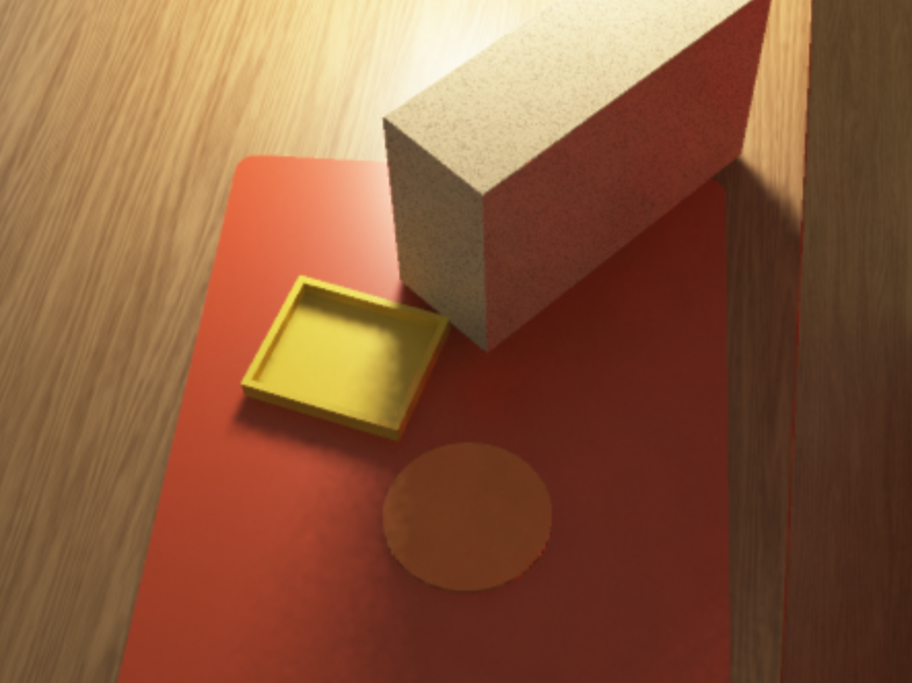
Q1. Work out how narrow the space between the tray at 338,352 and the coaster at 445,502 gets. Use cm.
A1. Approx. 1.9 centimetres

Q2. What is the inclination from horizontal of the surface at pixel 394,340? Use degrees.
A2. Approx. 0 deg

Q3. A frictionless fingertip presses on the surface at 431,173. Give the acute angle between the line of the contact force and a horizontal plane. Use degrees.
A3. Approx. 0 deg

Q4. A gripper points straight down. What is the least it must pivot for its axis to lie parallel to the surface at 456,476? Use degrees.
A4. Approx. 90 deg

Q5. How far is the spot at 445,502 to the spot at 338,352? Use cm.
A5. Approx. 13.2 centimetres

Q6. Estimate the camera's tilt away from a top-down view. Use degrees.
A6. Approx. 36 deg

